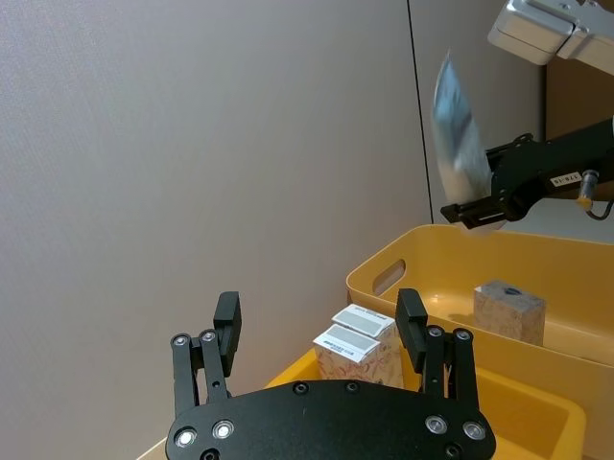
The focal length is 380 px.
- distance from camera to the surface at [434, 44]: 53.1 centimetres
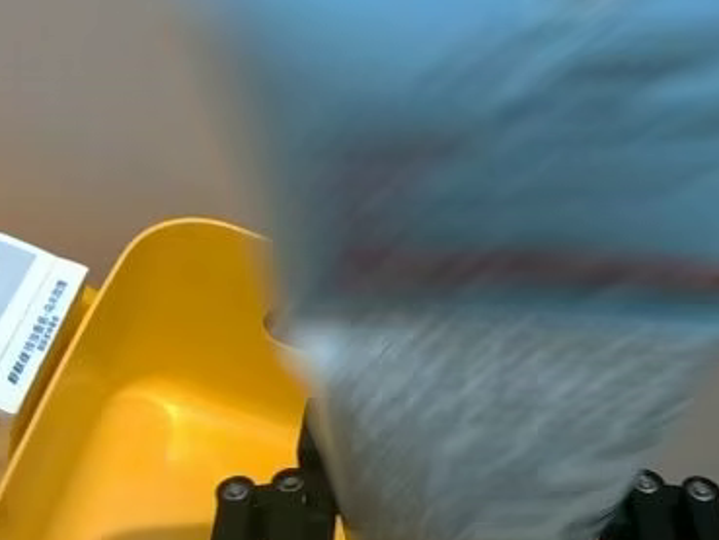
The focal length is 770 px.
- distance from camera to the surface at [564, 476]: 11.2 centimetres
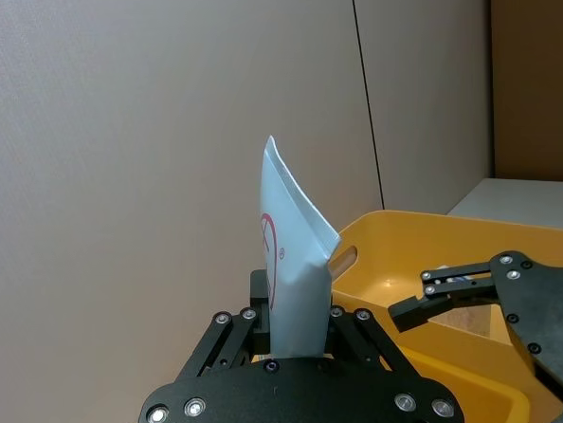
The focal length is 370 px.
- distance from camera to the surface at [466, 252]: 49.9 centimetres
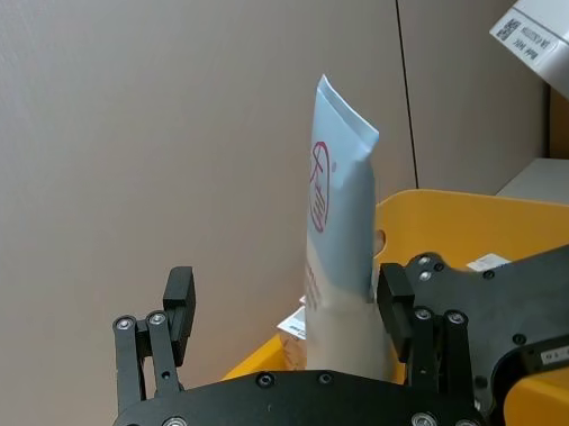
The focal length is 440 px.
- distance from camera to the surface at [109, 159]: 31.0 centimetres
